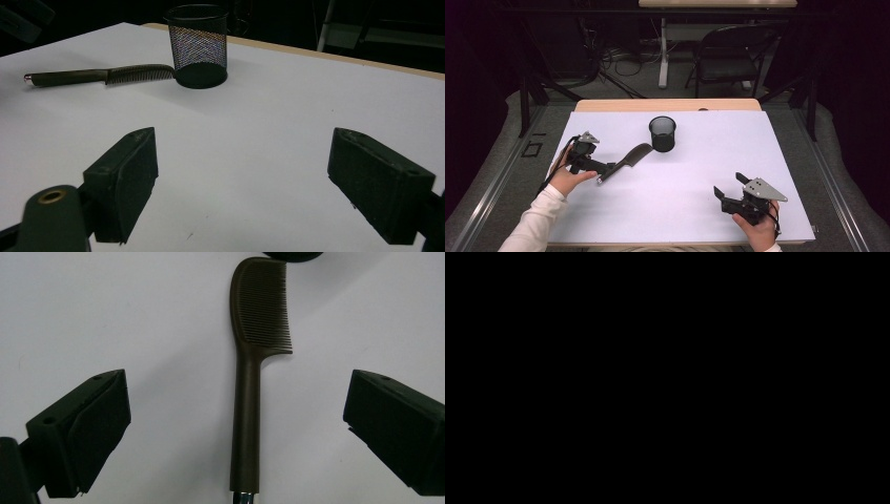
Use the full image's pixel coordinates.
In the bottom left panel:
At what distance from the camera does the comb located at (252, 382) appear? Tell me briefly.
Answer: About 16.7 centimeters from the camera.
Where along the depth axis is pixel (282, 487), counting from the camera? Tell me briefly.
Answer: Pixel (282, 487) sits about 15.6 centimeters away.
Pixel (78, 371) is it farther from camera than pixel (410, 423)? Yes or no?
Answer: yes
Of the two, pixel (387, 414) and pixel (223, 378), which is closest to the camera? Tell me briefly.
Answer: It looks like pixel (387, 414) is nearer.
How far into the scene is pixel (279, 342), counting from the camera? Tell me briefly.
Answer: Around 18.7 centimeters.
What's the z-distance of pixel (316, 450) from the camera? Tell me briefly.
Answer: About 16.4 centimeters.
